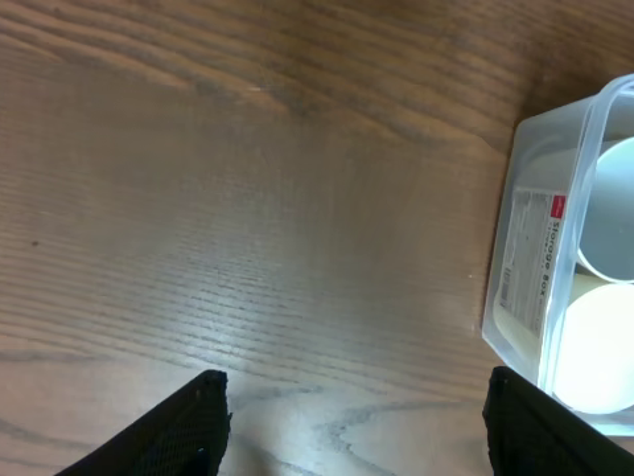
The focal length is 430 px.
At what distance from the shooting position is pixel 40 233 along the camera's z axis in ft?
0.91

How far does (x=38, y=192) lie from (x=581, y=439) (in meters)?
0.30

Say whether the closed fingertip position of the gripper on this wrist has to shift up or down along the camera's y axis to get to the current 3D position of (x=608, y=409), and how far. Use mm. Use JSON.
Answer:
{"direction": "down", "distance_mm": 61}

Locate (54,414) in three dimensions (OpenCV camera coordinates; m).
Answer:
(-0.174, 0.118, 0.297)

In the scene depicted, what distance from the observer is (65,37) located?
261mm

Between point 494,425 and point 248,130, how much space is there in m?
0.24

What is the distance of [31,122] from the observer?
0.27 meters

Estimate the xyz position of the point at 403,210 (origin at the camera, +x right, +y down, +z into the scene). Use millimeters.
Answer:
(60, -19, 291)

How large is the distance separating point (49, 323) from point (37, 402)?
56mm

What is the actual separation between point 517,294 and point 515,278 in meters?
0.01

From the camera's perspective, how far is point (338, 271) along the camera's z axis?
0.29 m

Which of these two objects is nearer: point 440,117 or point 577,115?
point 577,115

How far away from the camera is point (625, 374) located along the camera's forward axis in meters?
0.22

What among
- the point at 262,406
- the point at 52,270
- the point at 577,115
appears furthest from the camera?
the point at 262,406

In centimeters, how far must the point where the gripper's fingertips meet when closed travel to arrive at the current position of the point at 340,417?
23.9

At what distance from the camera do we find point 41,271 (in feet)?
0.92

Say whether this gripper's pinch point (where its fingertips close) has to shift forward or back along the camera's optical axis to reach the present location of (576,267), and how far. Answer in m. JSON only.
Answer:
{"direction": "forward", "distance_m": 0.129}

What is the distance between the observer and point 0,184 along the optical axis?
0.27m

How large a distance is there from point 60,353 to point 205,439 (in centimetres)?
25.2

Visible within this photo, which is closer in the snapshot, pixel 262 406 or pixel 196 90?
pixel 196 90

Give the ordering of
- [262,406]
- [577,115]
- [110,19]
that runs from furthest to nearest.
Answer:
1. [262,406]
2. [110,19]
3. [577,115]

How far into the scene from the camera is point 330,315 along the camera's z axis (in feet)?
0.98

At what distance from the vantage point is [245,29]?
0.27 meters

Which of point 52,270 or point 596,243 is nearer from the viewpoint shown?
point 596,243

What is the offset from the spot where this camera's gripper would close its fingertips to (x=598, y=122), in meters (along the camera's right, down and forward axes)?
(0.128, -0.089, 0.098)

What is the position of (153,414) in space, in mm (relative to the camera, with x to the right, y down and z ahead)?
(-28, 30, 75)

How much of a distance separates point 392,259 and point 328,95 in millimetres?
117
